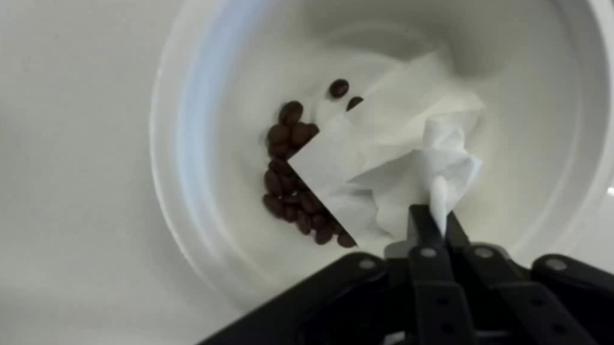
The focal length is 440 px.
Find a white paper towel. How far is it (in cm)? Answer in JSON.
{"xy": [386, 161], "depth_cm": 17.0}
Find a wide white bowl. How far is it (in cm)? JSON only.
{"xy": [281, 31], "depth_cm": 17.3}
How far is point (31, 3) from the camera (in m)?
0.158
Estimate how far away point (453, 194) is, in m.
0.162
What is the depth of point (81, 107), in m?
0.170
